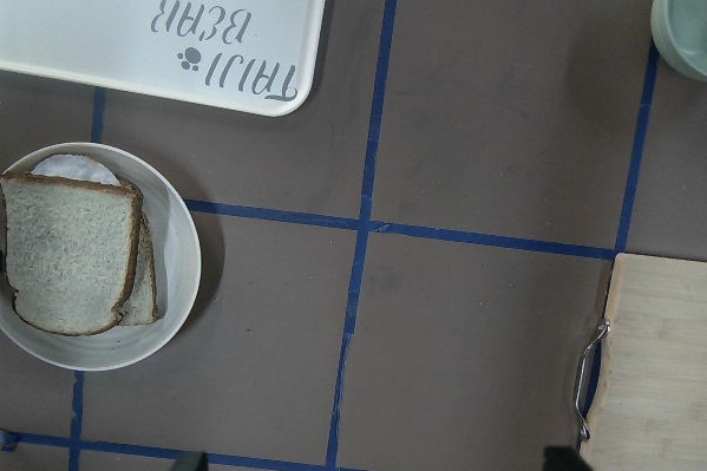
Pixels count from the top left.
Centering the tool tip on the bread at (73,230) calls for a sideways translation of 228 millimetres to the left.
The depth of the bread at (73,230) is 458 millimetres.
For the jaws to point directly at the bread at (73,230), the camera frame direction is up.
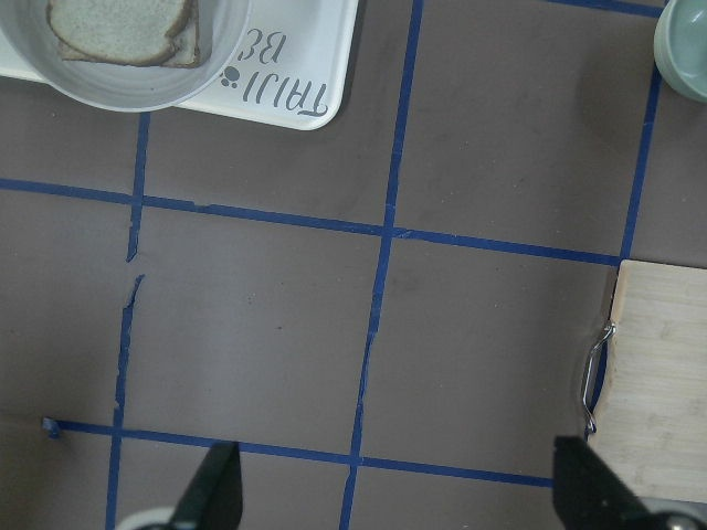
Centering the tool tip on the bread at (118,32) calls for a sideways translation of 210 millimetres to the left.
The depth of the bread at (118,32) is 426 millimetres.
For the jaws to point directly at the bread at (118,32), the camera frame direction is up.
